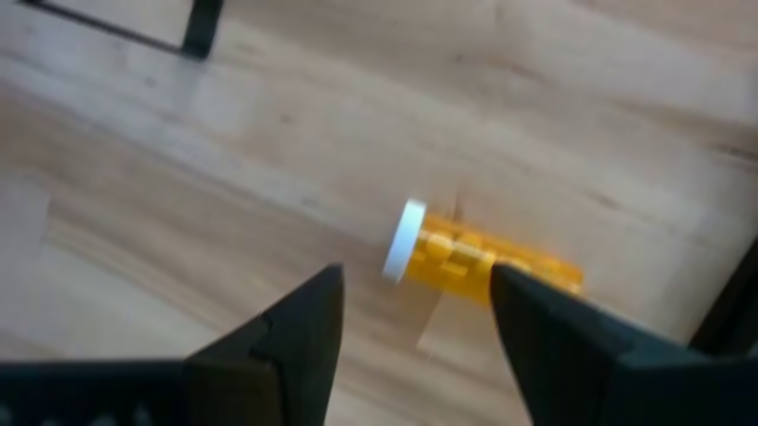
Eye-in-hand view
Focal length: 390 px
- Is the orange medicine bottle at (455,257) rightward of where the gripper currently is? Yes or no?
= Yes
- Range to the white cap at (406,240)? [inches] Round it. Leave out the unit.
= 5
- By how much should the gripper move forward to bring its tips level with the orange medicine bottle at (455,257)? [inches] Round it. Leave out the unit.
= 1
